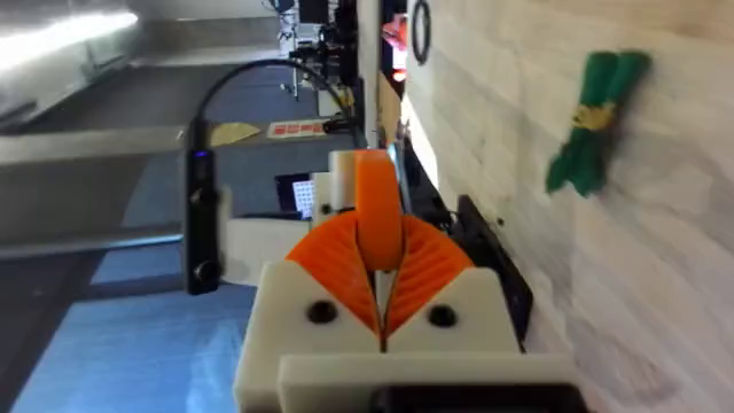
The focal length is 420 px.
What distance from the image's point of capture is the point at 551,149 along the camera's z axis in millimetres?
340

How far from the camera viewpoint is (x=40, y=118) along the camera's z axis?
471.3 cm

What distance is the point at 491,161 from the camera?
1.525 feet

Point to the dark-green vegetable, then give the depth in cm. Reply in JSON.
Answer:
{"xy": [593, 119], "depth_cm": 25.6}

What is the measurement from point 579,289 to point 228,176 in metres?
3.279

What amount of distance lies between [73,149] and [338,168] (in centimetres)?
381.8

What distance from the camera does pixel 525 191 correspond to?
1.275ft

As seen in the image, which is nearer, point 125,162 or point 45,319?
point 45,319

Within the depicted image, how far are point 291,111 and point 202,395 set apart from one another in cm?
378.4

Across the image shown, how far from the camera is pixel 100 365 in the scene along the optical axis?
8.490 feet

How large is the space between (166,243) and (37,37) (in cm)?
325.4

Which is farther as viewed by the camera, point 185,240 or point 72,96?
point 72,96

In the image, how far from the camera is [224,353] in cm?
271.6

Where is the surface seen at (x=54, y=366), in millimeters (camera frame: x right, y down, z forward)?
(-1950, 1020, 2573)

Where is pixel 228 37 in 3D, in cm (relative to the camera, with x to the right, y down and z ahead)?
(-221.2, -252.4, 647.4)

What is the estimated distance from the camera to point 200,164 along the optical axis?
14.17 inches

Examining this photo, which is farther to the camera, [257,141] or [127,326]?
[257,141]

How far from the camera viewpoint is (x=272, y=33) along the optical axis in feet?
21.289

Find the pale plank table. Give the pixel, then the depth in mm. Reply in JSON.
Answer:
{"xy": [642, 288], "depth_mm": 250}
